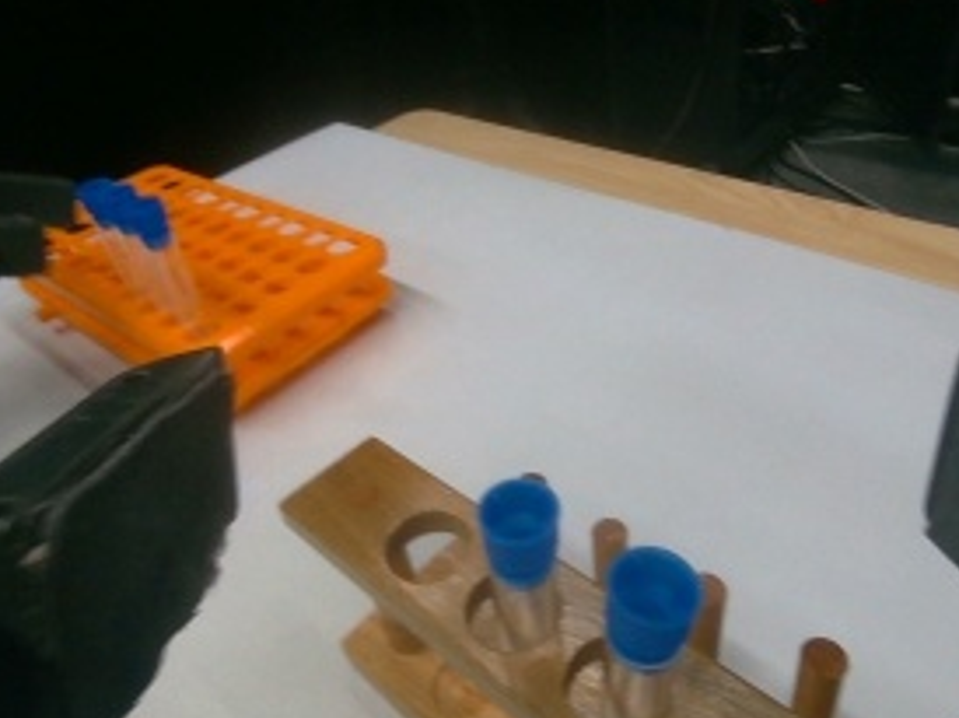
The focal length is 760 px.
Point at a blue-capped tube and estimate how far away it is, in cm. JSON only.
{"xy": [516, 506], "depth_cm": 15.3}
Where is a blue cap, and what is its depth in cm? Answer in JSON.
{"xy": [656, 593], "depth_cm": 13.3}
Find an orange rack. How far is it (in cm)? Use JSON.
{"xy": [285, 267], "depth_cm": 39.9}
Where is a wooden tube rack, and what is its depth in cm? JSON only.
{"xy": [495, 698], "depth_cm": 16.7}
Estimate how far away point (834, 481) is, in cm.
30.0
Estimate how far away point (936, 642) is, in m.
0.243
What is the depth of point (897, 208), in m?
1.650
